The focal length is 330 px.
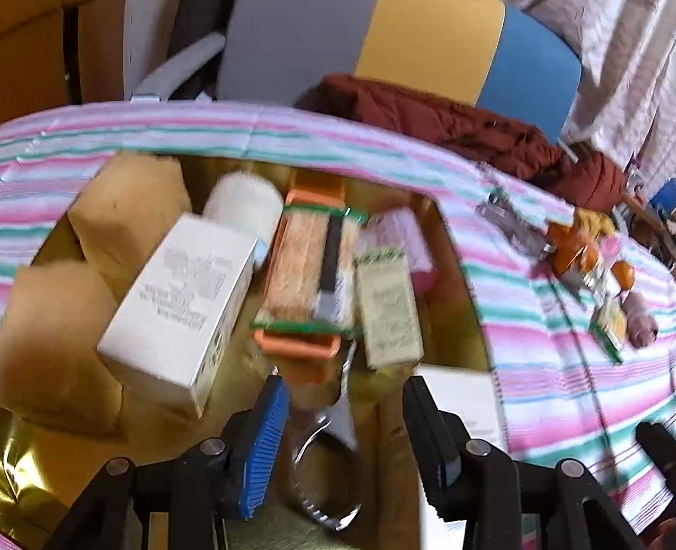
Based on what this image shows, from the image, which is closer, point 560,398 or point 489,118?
point 560,398

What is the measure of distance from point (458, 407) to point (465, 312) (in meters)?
0.07

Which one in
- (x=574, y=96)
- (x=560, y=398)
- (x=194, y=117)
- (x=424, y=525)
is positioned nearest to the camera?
(x=424, y=525)

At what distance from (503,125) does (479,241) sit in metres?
0.74

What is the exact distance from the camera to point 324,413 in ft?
0.58

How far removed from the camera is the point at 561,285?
319mm

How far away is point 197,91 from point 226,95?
11.5cm

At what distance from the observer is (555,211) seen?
0.46m

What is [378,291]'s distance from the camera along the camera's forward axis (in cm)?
18.9

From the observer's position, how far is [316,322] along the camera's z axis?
17.2 centimetres

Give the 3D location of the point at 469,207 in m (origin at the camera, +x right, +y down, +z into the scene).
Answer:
(0.152, -0.080, 0.357)

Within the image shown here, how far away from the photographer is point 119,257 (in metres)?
0.18

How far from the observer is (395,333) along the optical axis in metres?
0.18

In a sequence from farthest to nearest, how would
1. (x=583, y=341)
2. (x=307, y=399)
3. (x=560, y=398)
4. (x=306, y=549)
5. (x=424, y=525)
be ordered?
(x=583, y=341) → (x=560, y=398) → (x=307, y=399) → (x=306, y=549) → (x=424, y=525)

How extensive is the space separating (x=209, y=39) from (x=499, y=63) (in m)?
0.82

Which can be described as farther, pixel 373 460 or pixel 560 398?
pixel 560 398

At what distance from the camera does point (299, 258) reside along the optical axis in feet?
0.65

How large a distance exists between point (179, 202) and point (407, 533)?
24.0 cm

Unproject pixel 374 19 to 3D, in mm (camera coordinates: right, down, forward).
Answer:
(92, -691, 690)

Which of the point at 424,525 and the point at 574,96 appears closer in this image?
the point at 424,525

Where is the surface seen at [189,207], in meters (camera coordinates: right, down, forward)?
(-0.109, -0.051, 0.222)

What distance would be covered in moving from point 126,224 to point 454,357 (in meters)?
0.22

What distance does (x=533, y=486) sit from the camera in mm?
57
